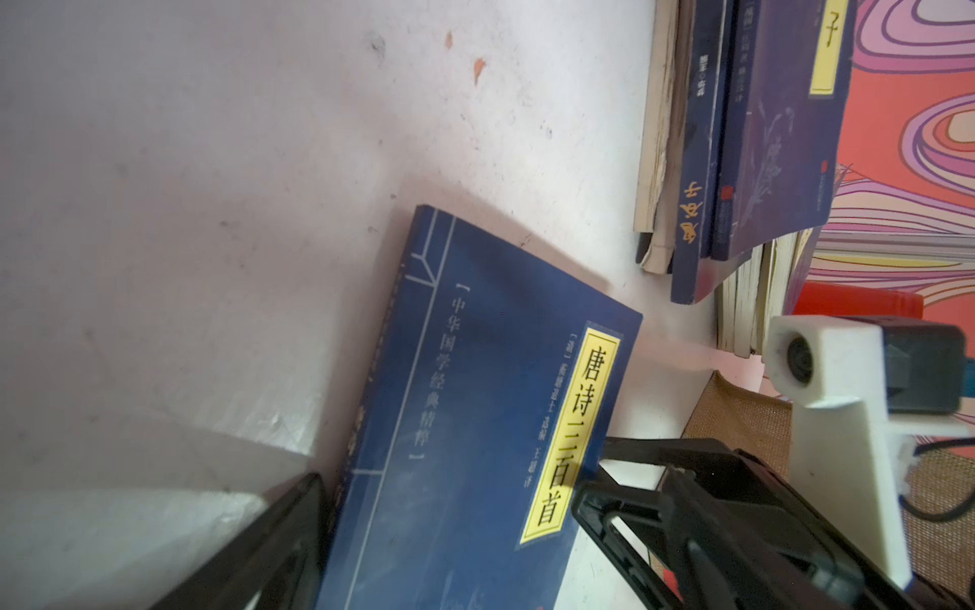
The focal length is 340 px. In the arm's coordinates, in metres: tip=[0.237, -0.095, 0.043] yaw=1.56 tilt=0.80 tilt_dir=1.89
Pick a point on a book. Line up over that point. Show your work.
Book: at (475, 422)
Where the gripper would land: (435, 447)
Error right in the image ≈ 0.016 m
Error up in the image ≈ 0.002 m
Image right, in the arm's axes = (cos(yaw), sin(yaw)) = (cos(1.56), sin(1.56)) = (0.011, 1.000)
Image up, in the arm's axes = (-sin(yaw), cos(yaw)) = (-1.000, 0.011)
Move = error right × image right + error up × image up = 0.016 × (0.011, 1.000) + 0.002 × (-1.000, 0.011) = (-0.002, 0.016) m
New position = tip + move = (0.237, -0.095) + (-0.002, 0.016) = (0.235, -0.079) m
Length of the move = √((-0.002)² + 0.016²) = 0.016 m
Lined up already (within 0.02 m)? 0.016 < 0.02, so yes
